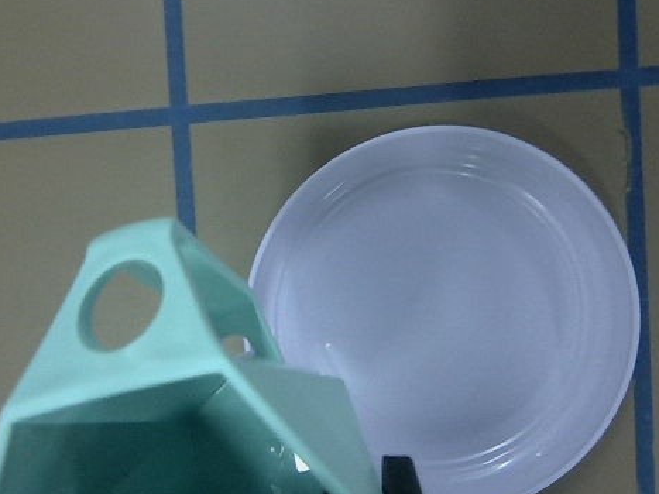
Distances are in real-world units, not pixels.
The distance from point (278,318) to point (45,244) is 138 mm.
The camera sees point (606,417) at a depth of 331 mm.
Point (333,69) has a depth from the camera of 355 mm.
Of point (569,24) and point (95,439), the camera is closer to point (95,439).
Point (606,417) and point (569,24) sit about 204 mm from each other.
